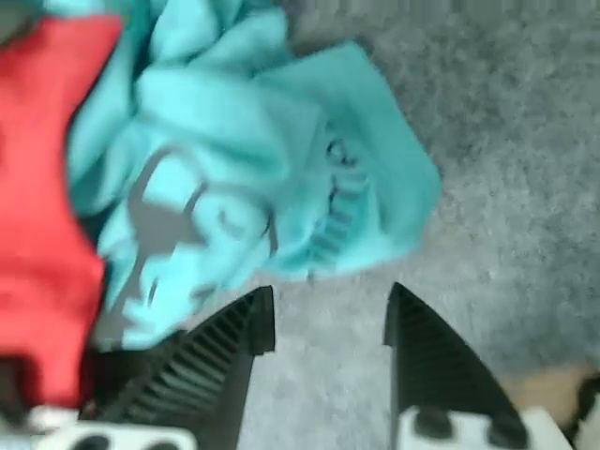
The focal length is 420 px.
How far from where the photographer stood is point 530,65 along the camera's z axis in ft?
0.516

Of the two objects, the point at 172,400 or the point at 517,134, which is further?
the point at 517,134

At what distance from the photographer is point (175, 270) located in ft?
0.466

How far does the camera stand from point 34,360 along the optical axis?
0.495 ft

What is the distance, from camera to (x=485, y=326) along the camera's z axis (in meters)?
0.186

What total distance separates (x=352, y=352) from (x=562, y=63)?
145 mm

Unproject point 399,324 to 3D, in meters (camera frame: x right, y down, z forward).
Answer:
(0.027, 0.026, 0.112)

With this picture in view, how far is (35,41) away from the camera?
0.444ft

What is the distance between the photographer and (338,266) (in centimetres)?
15.7

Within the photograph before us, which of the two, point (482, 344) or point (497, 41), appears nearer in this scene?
point (497, 41)

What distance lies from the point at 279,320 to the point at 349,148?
88mm

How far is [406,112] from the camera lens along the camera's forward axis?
16.6cm

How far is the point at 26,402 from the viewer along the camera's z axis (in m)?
0.151

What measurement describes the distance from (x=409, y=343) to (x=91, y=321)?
108 millimetres

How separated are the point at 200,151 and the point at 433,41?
0.098 meters

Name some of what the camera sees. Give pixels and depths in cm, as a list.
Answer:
- teal shirt (254, 179): 12.7 cm
- red shirt (47, 187): 12.3 cm

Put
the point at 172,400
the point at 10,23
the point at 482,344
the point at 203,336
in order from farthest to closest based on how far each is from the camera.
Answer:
the point at 482,344
the point at 10,23
the point at 203,336
the point at 172,400

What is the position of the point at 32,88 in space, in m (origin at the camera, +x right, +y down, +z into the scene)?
(-0.082, -0.043, 0.131)
